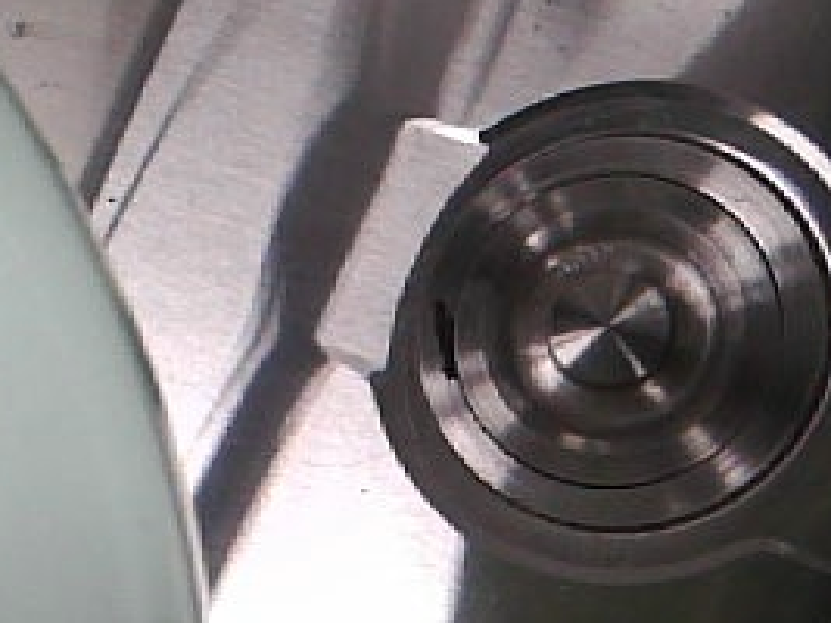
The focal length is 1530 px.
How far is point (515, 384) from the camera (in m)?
0.426
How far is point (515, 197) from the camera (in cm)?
43.2
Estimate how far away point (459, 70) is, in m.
0.443
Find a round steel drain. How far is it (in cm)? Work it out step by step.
Pixel: (617, 341)
Endpoints: (556, 527), (695, 91)
Size in the image = sqrt((695 - 556)^2 + (527 - 91)^2) = 458 px
True size ≈ 12.3 cm
Depth = focal length * true size / size in the image = 1530 * 12.3 / 458 = 41.1 cm
